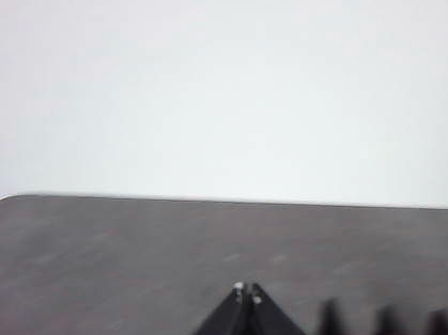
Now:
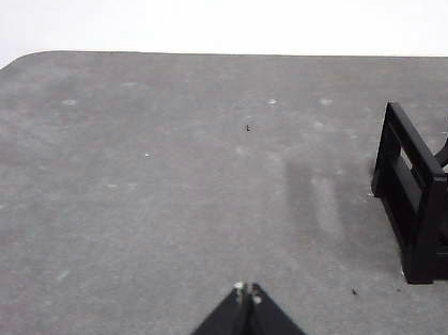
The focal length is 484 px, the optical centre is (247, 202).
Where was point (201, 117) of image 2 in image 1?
[164, 276]
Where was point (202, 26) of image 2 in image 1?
[170, 174]
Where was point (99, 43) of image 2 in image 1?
[75, 186]
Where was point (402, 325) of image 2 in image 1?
out of view
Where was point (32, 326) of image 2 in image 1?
out of view
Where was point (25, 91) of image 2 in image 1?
[2, 242]
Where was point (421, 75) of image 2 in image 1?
[362, 227]
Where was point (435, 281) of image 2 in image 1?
out of view
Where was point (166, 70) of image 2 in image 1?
[135, 218]
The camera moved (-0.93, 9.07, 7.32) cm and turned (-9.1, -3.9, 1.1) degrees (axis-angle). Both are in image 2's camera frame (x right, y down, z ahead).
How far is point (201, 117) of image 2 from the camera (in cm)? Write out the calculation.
In image 1: (164, 276)
Lens distortion: small
With the camera's turn undone = (164, 276) rotated by (9.1, 3.9, -1.1) degrees = (199, 199)
Shift in y = 199 − 117 = 82 px
Pixels from centre = 199 − 202 = -3 px
Depth = (focal length × move down − pixels from centre × move ahead) ÷ shift = (484 × 9.07 − (-3) × 7.32) ÷ 82 = (4389.88 − (-21.96)) ÷ 82 = 4411.84 ÷ 82 = 53.8 cm
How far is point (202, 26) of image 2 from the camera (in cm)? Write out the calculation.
In image 1: (170, 174)
Lens distortion: small
With the camera's turn undone = (170, 174) rotated by (9.1, 3.9, -1.1) degrees = (201, 97)
Shift in y = 97 − 26 = 71 px
Pixels from centre = 97 − 202 = -105 px
Depth = (focal length × move down − pixels from centre × move ahead) ÷ shift = (484 × 9.07 − (-105) × 7.32) ÷ 71 = (4389.88 − (-768.6)) ÷ 71 = 5158.48 ÷ 71 = 72.7 cm
